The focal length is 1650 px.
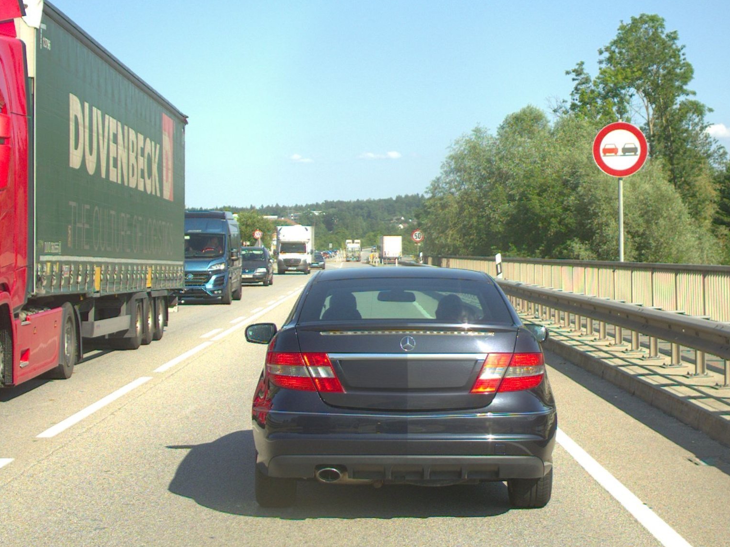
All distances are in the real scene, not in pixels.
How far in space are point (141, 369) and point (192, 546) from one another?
11.9 meters

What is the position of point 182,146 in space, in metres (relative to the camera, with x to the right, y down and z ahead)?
(-3.09, -2.14, 27.93)

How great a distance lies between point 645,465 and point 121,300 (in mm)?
14110

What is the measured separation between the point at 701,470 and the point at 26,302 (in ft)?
23.7

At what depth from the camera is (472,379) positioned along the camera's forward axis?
814cm

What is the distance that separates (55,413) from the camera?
15.0 meters

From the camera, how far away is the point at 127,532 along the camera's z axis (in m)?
8.77

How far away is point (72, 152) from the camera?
18.0 meters

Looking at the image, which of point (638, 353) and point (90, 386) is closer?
point (90, 386)

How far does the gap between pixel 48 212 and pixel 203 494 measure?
735 cm

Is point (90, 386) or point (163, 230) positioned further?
point (163, 230)

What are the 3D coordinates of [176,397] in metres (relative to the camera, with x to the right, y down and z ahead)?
(-1.90, 1.24, 16.59)

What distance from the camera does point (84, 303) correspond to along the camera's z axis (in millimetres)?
19226

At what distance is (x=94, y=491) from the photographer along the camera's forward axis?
1027 cm

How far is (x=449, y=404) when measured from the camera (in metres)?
8.02

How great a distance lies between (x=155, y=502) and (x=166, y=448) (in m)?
2.66

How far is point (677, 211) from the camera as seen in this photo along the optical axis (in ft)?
255

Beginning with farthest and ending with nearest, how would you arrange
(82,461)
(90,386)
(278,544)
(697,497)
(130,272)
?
1. (130,272)
2. (90,386)
3. (82,461)
4. (697,497)
5. (278,544)

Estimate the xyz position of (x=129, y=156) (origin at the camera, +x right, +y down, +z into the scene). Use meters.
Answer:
(-3.12, -1.54, 21.84)

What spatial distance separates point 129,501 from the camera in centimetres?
992

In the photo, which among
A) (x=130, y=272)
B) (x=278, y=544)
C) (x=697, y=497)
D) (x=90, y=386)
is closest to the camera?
(x=278, y=544)

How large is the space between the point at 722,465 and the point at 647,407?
13.4 feet

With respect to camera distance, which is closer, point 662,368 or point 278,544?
point 278,544
